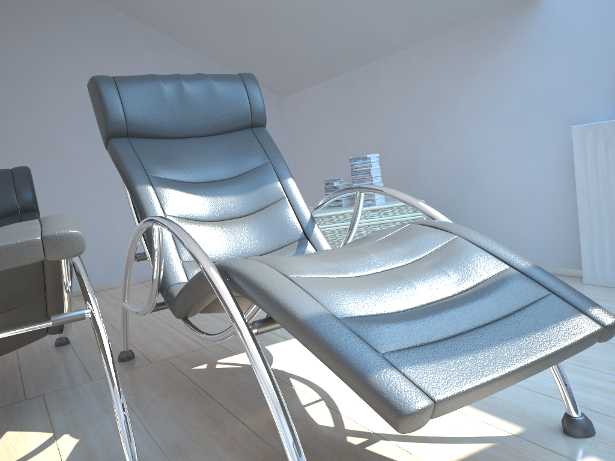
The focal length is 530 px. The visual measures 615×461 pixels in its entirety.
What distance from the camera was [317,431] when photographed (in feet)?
5.02

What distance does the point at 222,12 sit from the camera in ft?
12.9

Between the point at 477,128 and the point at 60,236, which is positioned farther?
the point at 477,128

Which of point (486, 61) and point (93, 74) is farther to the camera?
point (93, 74)

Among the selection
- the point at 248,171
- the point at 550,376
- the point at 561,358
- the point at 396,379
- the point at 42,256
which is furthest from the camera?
the point at 248,171

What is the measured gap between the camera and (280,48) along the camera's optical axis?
4.24 metres

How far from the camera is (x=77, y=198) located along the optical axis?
14.1 feet

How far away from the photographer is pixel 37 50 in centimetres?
414

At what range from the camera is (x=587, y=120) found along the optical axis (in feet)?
8.79

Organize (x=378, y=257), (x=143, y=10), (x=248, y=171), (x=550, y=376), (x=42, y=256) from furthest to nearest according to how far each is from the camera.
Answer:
(x=143, y=10)
(x=248, y=171)
(x=550, y=376)
(x=378, y=257)
(x=42, y=256)

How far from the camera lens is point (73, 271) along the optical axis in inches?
170

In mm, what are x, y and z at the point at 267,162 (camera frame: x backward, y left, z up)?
(-2317, 174, 297)

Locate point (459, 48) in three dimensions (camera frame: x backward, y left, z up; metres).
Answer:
(-3.29, -0.94, 1.13)

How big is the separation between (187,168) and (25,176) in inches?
35.8

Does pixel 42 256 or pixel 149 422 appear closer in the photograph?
pixel 42 256

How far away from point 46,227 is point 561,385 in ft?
4.14

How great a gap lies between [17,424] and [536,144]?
2.77 meters

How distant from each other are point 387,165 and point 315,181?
1073 mm

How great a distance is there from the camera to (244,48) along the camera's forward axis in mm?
4427

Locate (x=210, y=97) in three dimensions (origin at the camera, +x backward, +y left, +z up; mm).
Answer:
(-2363, 430, 590)

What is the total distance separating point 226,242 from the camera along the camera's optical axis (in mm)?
2031

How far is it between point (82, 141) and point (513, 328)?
4.04 meters

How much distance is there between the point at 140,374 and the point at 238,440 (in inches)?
33.5
